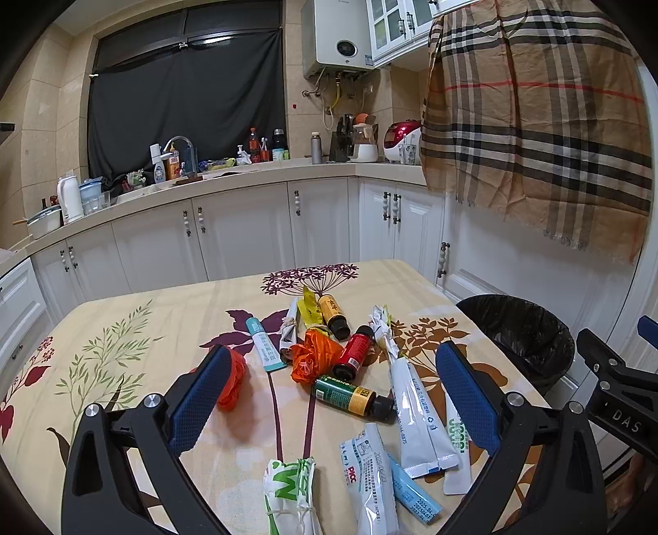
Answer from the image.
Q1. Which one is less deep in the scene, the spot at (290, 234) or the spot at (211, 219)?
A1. spot at (211, 219)

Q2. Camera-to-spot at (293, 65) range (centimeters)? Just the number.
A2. 126.1

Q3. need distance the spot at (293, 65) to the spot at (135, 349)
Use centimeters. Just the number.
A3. 183.9

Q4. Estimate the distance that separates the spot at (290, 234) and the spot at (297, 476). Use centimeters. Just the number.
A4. 113.5

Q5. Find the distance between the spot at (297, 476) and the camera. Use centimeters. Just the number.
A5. 12.8

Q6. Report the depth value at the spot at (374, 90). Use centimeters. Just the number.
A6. 133.2

